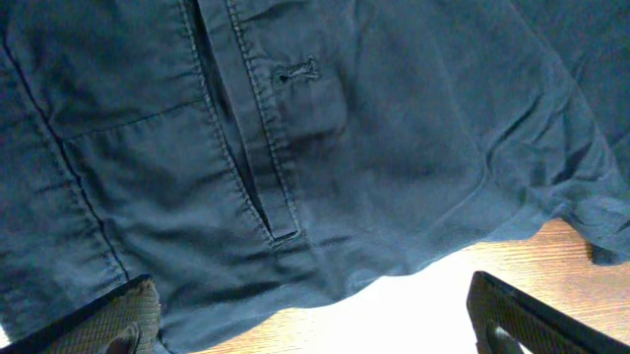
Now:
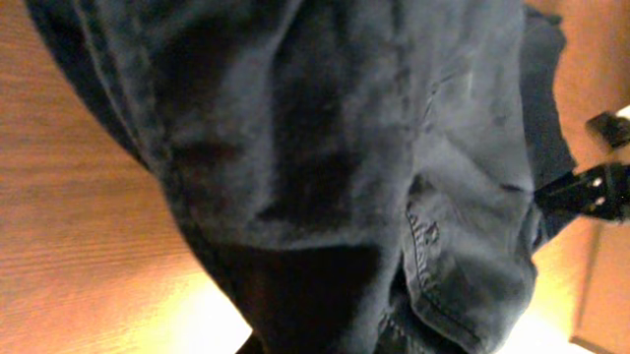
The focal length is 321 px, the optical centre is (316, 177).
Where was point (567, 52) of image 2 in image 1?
out of view
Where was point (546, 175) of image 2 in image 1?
out of view
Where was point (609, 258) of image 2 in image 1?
out of view
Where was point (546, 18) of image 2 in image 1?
out of view
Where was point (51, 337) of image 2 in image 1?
out of view
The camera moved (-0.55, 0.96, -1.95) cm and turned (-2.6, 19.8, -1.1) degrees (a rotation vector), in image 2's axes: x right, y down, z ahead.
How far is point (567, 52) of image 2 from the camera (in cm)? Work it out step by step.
Same point in image 1: out of view, so can't triangulate
Depth ≈ 42.1 cm
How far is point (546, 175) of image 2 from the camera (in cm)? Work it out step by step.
Same point in image 1: out of view, so can't triangulate
Depth ≈ 39.2 cm
